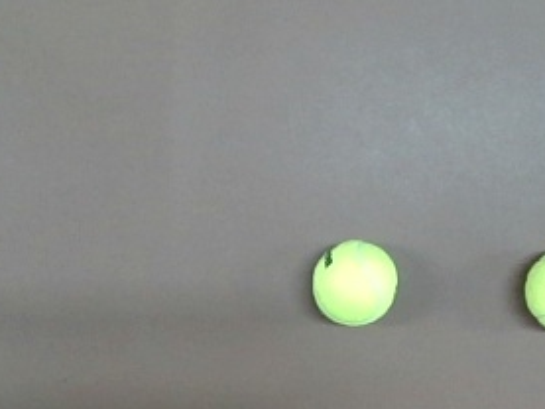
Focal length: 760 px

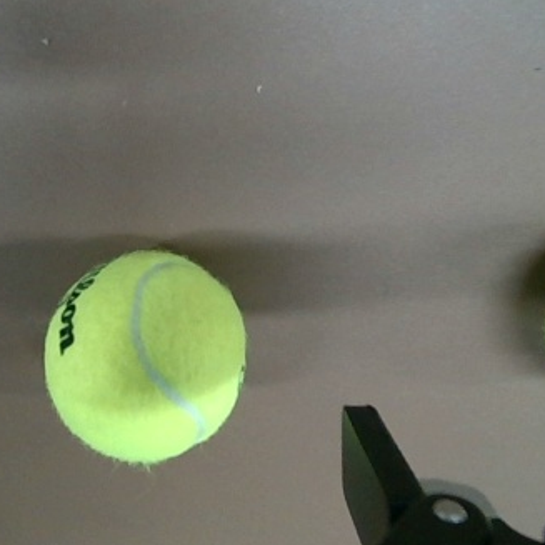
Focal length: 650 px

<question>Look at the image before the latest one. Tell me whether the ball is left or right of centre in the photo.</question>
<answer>right</answer>
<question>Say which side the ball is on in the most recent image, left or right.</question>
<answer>left</answer>
